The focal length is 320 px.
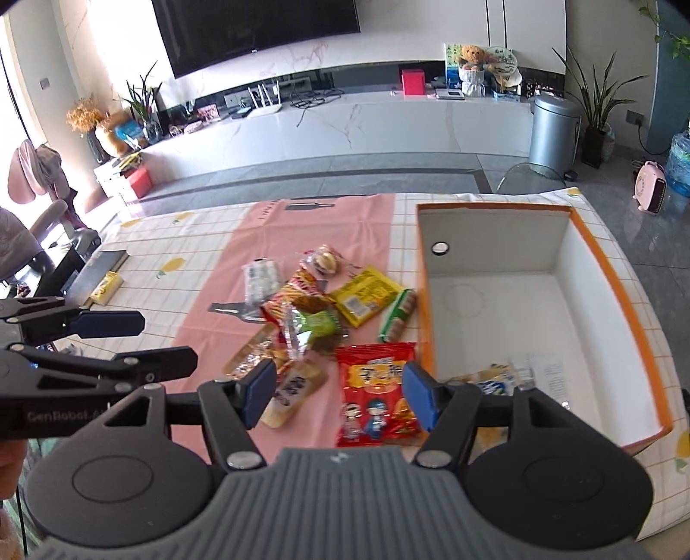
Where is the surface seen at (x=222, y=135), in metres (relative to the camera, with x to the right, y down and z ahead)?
(-0.715, -0.929, 1.692)

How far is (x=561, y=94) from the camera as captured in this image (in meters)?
1.25

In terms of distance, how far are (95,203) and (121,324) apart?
2.88 m

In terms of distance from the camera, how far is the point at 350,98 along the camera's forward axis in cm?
156.5

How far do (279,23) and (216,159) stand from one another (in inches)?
36.56

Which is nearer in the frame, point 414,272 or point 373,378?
point 373,378

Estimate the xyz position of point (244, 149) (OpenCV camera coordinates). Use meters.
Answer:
(-0.575, -0.842, 1.740)

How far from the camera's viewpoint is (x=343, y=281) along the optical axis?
1.499ft

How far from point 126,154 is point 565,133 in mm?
2747

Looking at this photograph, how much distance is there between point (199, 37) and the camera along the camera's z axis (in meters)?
1.33

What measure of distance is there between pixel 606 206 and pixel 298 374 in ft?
5.25

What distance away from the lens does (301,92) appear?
1677 millimetres

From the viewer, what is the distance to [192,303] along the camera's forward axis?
480 mm

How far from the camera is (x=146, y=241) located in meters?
0.65

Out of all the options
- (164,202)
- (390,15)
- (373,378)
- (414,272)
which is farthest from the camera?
(164,202)

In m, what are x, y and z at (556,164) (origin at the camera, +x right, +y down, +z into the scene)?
(1.070, -0.627, 1.255)

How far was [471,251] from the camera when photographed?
1.293 ft

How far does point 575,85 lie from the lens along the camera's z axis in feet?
3.95

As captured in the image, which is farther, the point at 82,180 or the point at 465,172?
the point at 82,180

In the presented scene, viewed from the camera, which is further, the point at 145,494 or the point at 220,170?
the point at 220,170

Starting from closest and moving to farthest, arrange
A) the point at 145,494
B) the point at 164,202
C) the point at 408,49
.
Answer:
the point at 145,494 → the point at 408,49 → the point at 164,202

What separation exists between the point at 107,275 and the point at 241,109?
65.13 inches

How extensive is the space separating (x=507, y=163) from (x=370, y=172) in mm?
740
